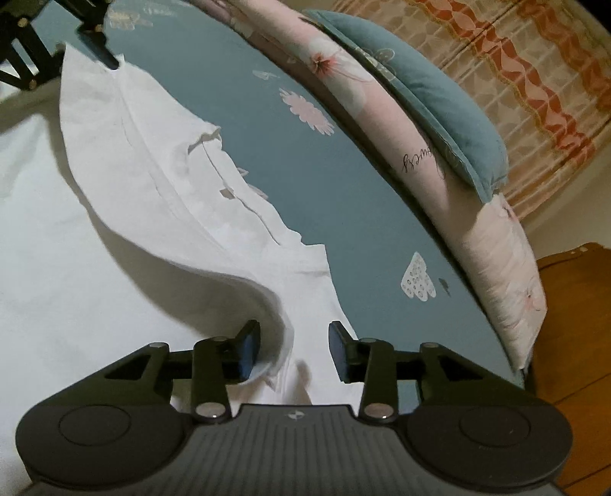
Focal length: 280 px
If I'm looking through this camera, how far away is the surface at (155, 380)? 6.4 cm
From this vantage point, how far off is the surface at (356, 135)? 61.3 cm
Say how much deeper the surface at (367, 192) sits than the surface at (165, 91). 19.1 cm
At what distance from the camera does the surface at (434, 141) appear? 53.0 cm
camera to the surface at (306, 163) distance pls 37.3 cm
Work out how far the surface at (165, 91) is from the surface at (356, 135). 46.8 cm
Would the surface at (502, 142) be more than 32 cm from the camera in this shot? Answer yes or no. Yes
